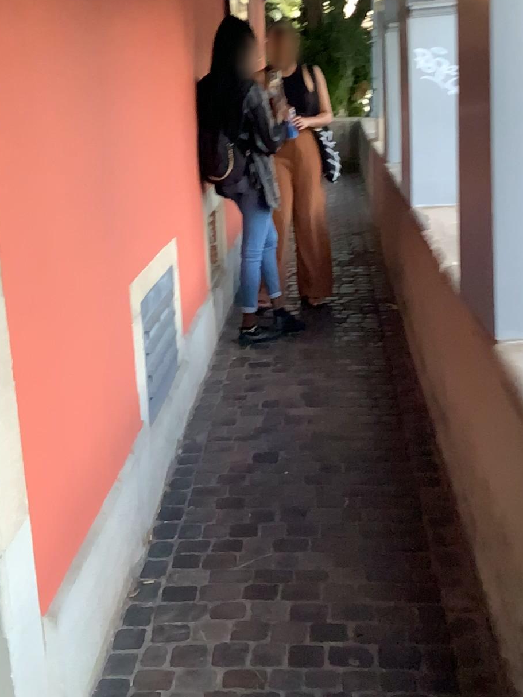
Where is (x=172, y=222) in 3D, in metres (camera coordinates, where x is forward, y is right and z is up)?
(3.50, -0.34, 0.49)

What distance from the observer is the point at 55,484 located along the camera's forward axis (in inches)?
79.8

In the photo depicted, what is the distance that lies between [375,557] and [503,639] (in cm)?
58

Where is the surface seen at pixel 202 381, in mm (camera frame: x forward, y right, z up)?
(4155, -266, -148)

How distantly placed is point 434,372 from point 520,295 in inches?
62.2

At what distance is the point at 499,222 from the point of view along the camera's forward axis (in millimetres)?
2267

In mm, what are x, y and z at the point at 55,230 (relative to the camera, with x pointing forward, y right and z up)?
(2011, -454, 260)

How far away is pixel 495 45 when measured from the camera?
6.77 ft

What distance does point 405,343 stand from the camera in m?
4.44

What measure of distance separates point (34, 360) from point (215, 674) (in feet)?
2.94

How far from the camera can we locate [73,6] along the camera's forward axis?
212 centimetres

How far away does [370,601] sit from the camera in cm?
248

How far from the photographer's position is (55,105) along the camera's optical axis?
2.00 meters

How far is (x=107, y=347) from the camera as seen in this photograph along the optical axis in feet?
8.06

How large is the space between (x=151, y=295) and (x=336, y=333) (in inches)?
71.9

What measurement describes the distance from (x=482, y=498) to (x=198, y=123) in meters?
2.42

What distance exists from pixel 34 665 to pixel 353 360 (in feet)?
9.00

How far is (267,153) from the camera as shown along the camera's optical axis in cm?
450
